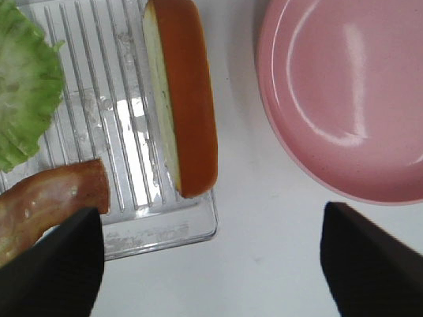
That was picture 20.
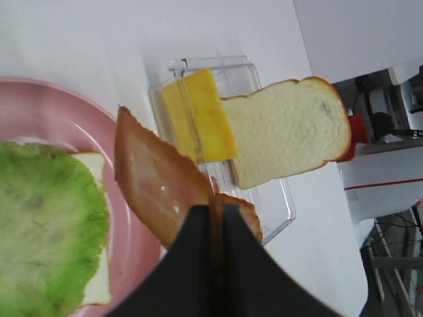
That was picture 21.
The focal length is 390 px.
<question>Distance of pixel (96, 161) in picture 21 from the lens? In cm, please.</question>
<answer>29.0</answer>
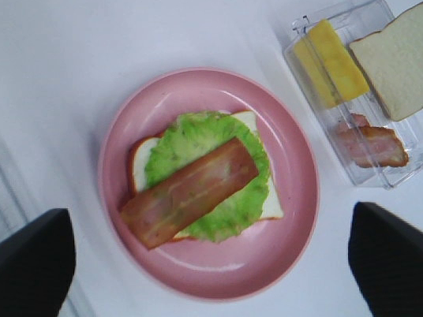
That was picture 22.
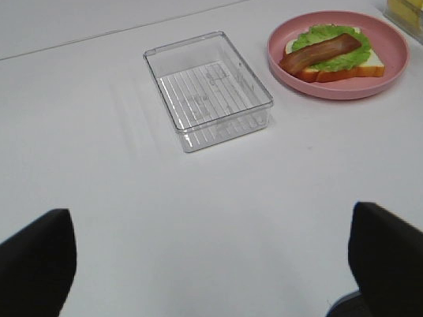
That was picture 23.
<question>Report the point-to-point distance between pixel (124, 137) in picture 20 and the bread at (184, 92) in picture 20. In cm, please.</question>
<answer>15.1</answer>
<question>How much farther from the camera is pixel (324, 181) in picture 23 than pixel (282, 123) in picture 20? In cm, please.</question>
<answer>17.9</answer>
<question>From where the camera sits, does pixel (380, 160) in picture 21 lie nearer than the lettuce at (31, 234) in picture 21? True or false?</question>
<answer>False.</answer>
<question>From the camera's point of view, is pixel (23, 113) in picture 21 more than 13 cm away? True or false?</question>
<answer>True.</answer>
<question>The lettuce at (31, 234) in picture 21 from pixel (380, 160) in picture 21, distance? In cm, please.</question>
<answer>172.8</answer>
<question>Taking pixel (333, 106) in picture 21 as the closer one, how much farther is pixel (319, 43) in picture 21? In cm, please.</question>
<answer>27.5</answer>
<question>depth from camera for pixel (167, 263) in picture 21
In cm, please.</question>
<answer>8.6</answer>
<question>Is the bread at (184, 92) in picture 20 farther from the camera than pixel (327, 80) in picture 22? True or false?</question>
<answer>False.</answer>
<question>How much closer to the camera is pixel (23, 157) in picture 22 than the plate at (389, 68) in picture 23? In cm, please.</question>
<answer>26.6</answer>
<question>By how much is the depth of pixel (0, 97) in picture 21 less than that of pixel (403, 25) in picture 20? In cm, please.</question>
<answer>4.8</answer>
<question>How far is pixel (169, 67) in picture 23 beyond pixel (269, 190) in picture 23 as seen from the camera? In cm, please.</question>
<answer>15.0</answer>
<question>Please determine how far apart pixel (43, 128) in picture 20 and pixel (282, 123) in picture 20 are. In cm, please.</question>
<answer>17.5</answer>
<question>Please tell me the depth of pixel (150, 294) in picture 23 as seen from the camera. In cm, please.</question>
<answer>39.9</answer>
